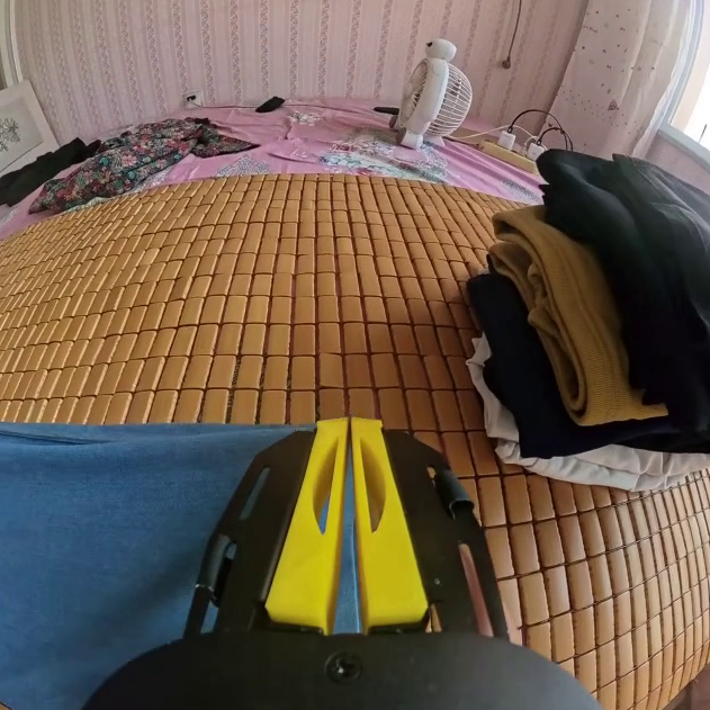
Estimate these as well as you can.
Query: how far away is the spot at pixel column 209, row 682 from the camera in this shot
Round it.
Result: Roughly 3 cm.
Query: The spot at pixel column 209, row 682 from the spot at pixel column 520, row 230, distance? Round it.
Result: Somewhere around 28 cm.
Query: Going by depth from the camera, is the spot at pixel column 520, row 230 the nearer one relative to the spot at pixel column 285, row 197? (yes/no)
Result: yes
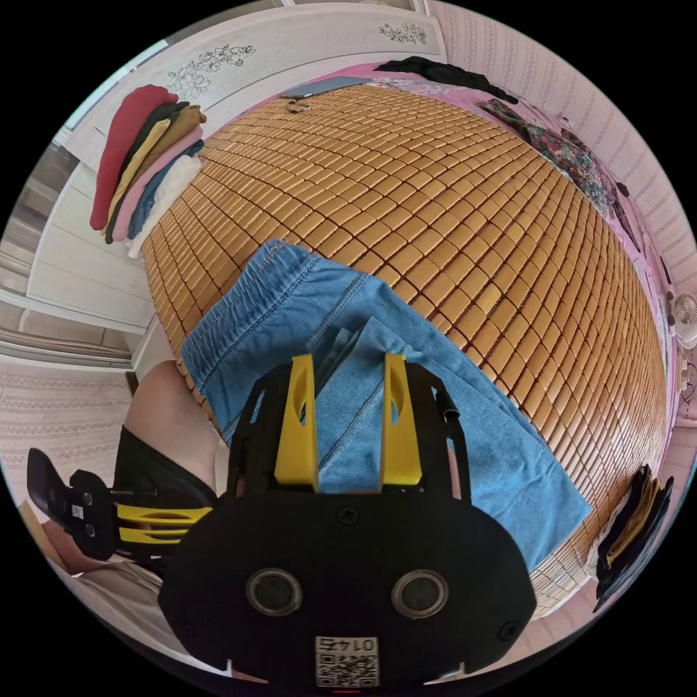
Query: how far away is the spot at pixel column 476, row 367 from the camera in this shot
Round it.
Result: Roughly 16 cm.
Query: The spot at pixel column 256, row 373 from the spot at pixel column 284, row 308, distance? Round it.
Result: Somewhere around 7 cm.
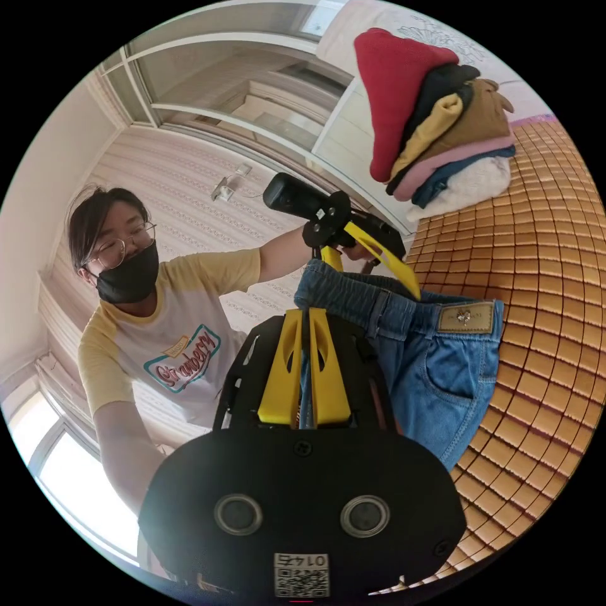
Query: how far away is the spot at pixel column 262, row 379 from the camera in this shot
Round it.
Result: Roughly 7 cm.
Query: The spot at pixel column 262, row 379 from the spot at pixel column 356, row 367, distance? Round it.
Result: Somewhere around 4 cm.
